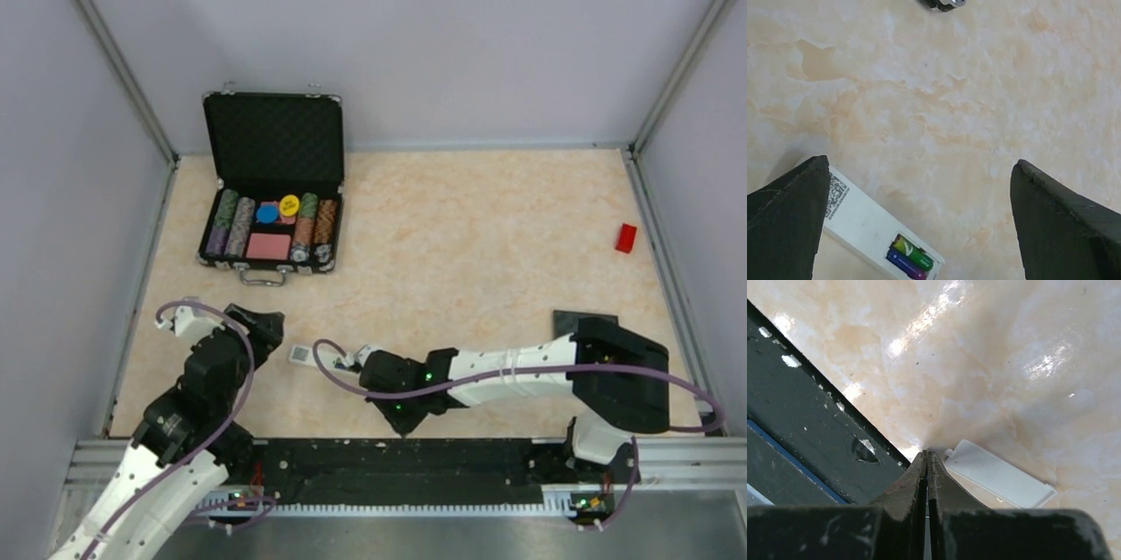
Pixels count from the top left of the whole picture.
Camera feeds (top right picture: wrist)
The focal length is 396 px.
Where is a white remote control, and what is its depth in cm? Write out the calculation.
Location: (875, 232)
Endpoints: (859, 254), (892, 215)
Apparent span = √((892 - 859)² + (254 - 215)²) = 51 px
True span ≈ 3.6 cm
Distance from the camera = focal length · true span / apparent span = 396 · 3.6 / 51 = 28.0 cm
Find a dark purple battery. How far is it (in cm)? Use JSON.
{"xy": [907, 263], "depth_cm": 30.2}
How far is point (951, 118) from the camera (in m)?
0.376
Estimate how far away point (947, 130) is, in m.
0.372
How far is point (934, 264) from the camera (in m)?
0.320
